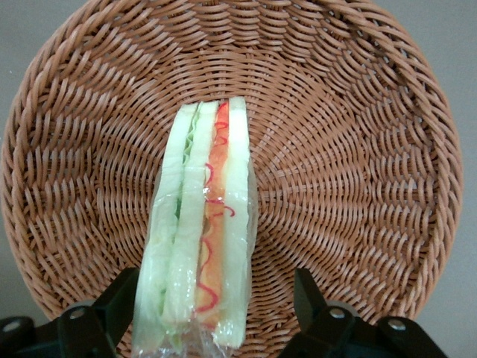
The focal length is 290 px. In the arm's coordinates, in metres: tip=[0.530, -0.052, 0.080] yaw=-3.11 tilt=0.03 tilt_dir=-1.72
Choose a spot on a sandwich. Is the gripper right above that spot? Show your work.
Sandwich: at (203, 231)
Where the gripper would land: (219, 275)
Gap right in the image ≈ -0.005 m
Gap up in the image ≈ 0.033 m
Image right, in the arm's axes = (cos(yaw), sin(yaw)) = (cos(-3.11), sin(-3.11)) = (-1.000, -0.032)
Image up, in the arm's axes = (-sin(yaw), cos(yaw)) = (0.032, -1.000)
Move = gap right · image right + gap up · image up = -0.005 · (-1.000, -0.032) + 0.033 · (0.032, -1.000) = (0.006, -0.033) m
New position = tip + move = (0.530, -0.052) + (0.006, -0.033) = (0.536, -0.085) m
Length of the move = √(0.006² + (-0.033)²) = 0.034 m
Lined up (within 0.02 m)? 0.034 ≥ 0.02, so no
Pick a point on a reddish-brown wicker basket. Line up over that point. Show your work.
Reddish-brown wicker basket: at (350, 164)
Where the gripper would land: (219, 275)
Gap right in the image ≈ 0.098 m
Gap up in the image ≈ 0.057 m
Image right, in the arm's axes = (cos(yaw), sin(yaw)) = (cos(-3.11), sin(-3.11)) = (-1.000, -0.032)
Image up, in the arm's axes = (-sin(yaw), cos(yaw)) = (0.032, -1.000)
Move = gap right · image right + gap up · image up = 0.098 · (-1.000, -0.032) + 0.057 · (0.032, -1.000) = (-0.096, -0.060) m
New position = tip + move = (0.530, -0.052) + (-0.096, -0.060) = (0.434, -0.112) m
Length of the move = √((-0.096)² + (-0.060)²) = 0.113 m
Lined up already (within 0.02 m)? 0.113 ≥ 0.02, so no
